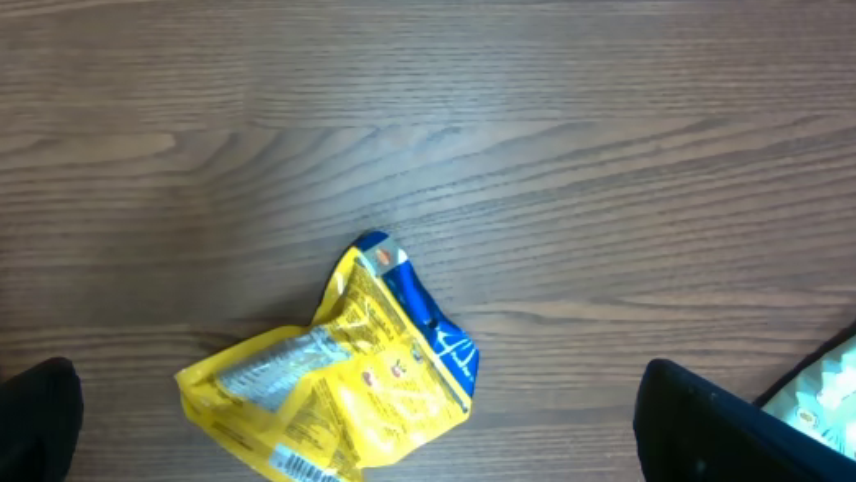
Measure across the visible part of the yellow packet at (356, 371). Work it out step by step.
Real span ≈ 14.8 cm
Opposite edges: (239, 459), (440, 308)
Span in pixels = sqrt((440 - 239)^2 + (459 - 308)^2) = 251 px
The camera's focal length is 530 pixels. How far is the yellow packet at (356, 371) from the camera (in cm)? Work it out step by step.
Distance = focal length * real span / span in pixels = 530 * 14.8 / 251 = 31.3 cm
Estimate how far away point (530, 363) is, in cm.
35.5
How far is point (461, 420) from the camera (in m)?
0.34
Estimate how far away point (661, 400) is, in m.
0.08
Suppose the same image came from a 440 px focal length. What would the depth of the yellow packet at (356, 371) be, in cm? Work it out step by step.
Distance = focal length * real span / span in pixels = 440 * 14.8 / 251 = 25.9 cm
